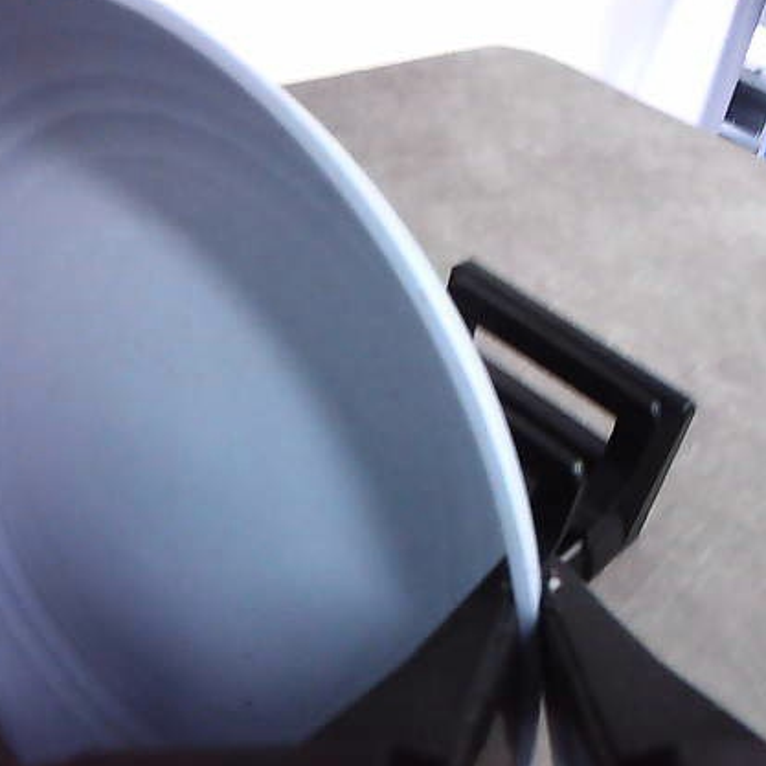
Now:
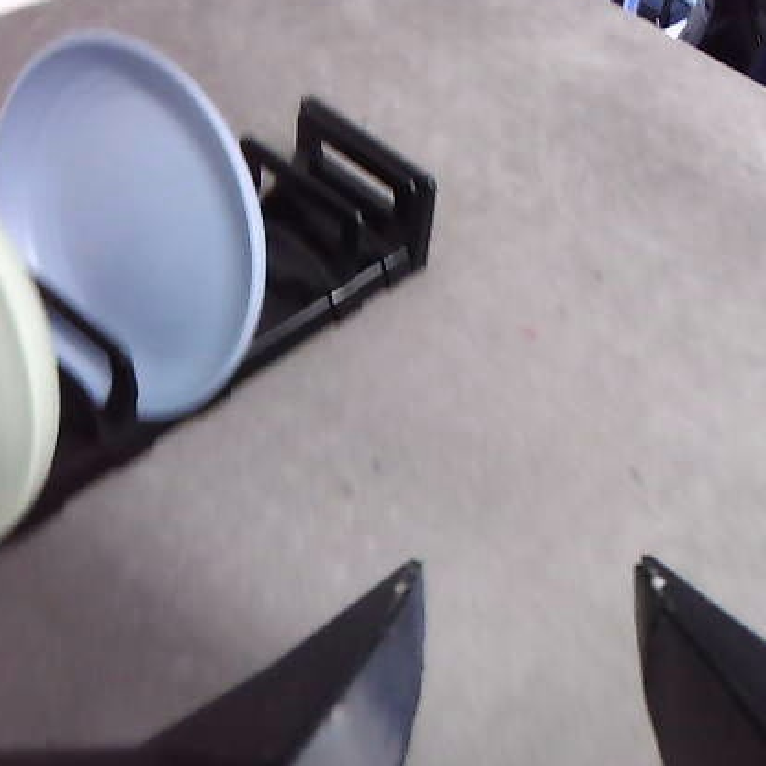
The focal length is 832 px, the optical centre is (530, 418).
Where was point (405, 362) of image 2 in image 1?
hidden
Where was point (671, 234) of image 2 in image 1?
out of view
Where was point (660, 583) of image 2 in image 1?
on the gripper
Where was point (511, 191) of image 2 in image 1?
[737, 410]
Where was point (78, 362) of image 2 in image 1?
out of view
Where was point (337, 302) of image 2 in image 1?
hidden
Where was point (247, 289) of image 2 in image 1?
hidden
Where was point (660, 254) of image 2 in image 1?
out of view
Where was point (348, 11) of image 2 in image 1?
[473, 166]
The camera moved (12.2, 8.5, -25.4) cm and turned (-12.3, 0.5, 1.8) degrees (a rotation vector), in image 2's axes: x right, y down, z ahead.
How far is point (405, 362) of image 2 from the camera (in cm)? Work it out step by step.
Same point in image 1: hidden, so can't triangulate
Estimated depth ≈ 56.0 cm
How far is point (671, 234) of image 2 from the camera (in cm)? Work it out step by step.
Same point in image 1: out of view, so can't triangulate
Estimated depth ≈ 70.2 cm
